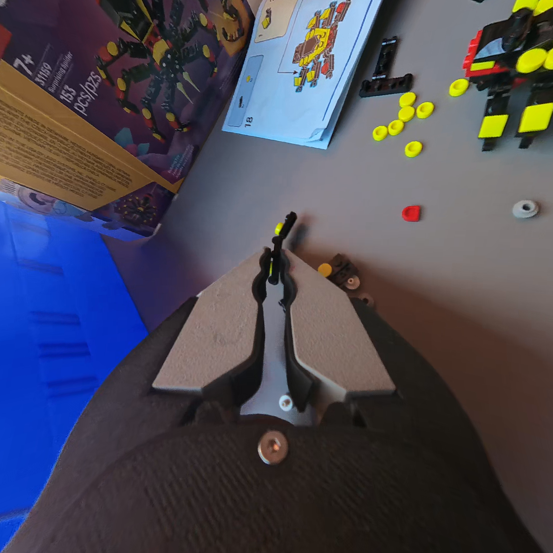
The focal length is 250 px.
> The spot at pixel (x=414, y=89) or the spot at pixel (x=210, y=394): which one is farther away from the camera?
The spot at pixel (x=414, y=89), it's more distant.
> Which one's nearer, the spot at pixel (x=377, y=339) or the spot at pixel (x=348, y=108)?
I'd say the spot at pixel (x=377, y=339).
> Estimate how far from the lens the spot at pixel (x=422, y=264) is.
Its depth is about 12 cm.
> Camera distance of the spot at pixel (x=203, y=157)?
The spot at pixel (x=203, y=157) sits about 22 cm away.
